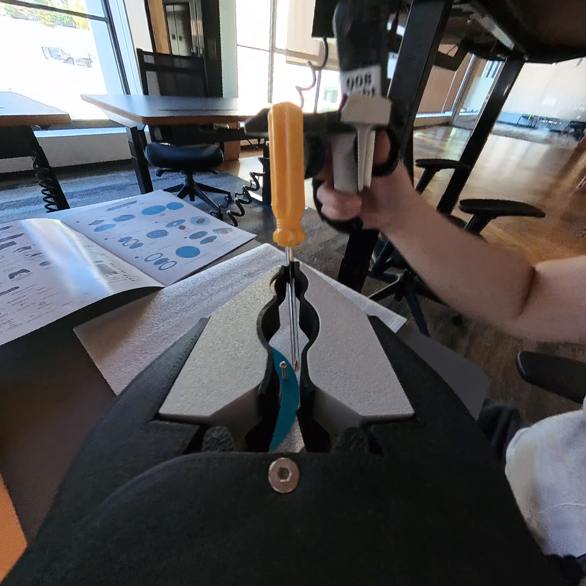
Tell which is farther away: point (332, 290) or point (160, 114).
point (160, 114)
Say which is nearer to the lens: point (248, 323) or point (17, 41).
point (248, 323)
Point (561, 558) is how far from the camera in millimeters? Digits only.
208
Let me know the depth of point (89, 158). I need it in millimeters. Digits only.
2615
depth from camera for point (237, 158)
I need it in millimeters. Digits only.
3474
Estimate, in the real 3D scene, the distance from point (248, 323) to point (332, 290). I need it in millimeters. Digits only.
38
